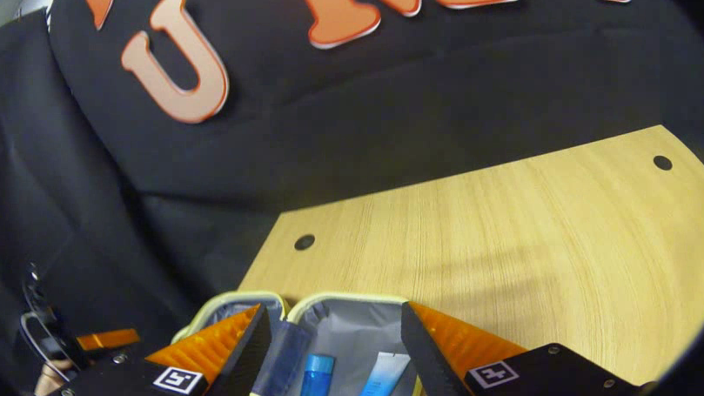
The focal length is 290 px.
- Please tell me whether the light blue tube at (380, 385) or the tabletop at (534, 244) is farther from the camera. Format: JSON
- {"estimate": "tabletop"}
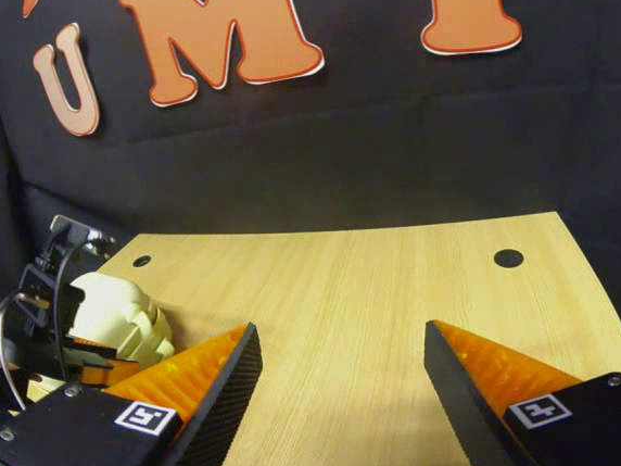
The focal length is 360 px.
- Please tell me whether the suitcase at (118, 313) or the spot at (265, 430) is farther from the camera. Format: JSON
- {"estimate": "suitcase at (118, 313)"}
